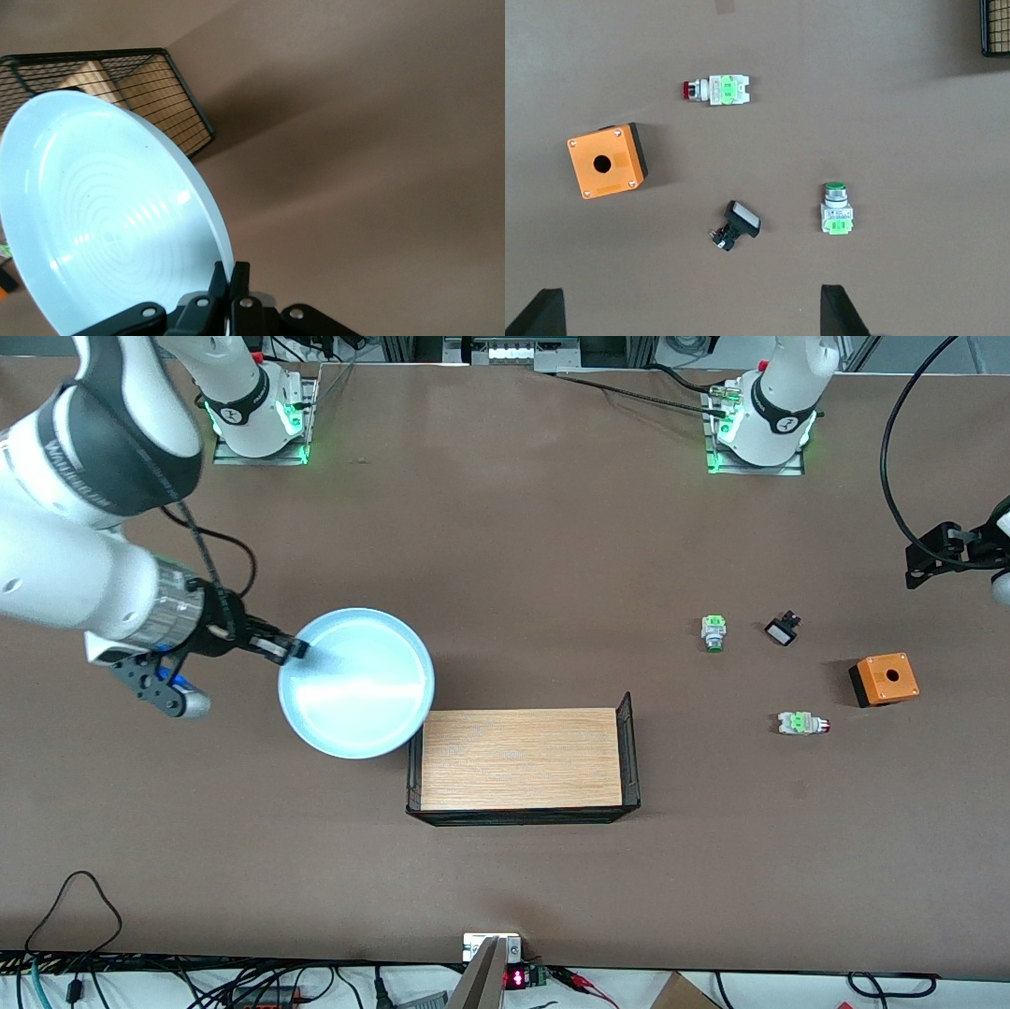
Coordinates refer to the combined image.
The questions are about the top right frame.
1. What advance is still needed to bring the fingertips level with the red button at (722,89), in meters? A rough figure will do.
0.38 meters
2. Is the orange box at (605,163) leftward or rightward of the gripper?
Left
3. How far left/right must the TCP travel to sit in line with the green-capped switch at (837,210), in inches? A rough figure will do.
Right: 6 inches
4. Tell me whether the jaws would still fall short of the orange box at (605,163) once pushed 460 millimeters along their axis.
No
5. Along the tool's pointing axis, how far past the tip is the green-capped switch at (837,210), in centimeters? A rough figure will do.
39 centimeters
